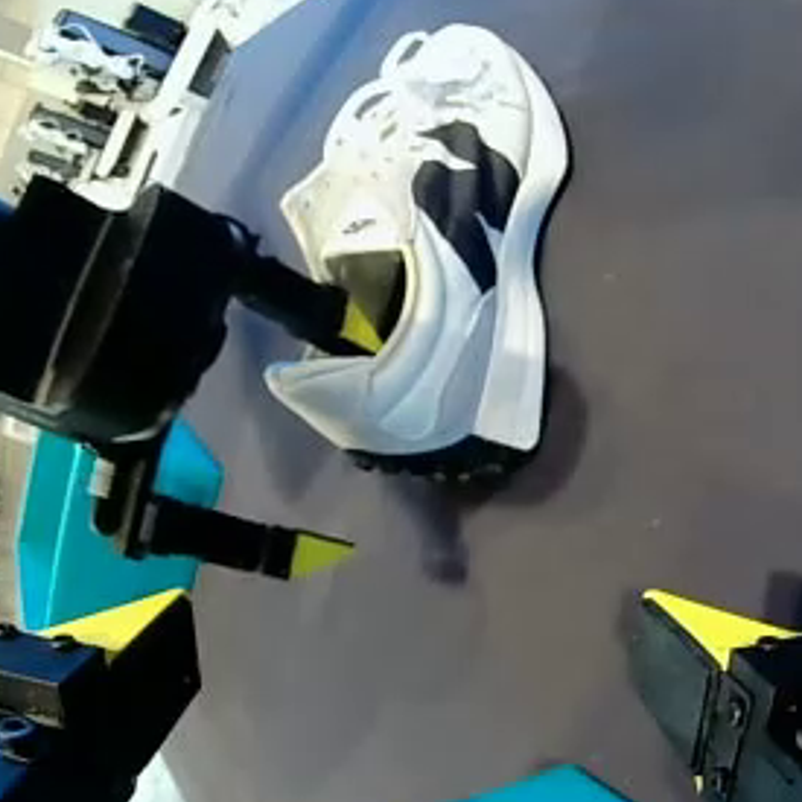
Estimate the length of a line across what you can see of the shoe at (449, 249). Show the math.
Real span ≈ 12.4 cm
Endpoints: (295, 234), (536, 258)
Apparent span = √((536 − 295)² + (258 − 234)²) = 242 px
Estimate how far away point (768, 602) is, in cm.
18.9
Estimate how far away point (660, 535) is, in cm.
23.2
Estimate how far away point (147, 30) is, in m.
3.533
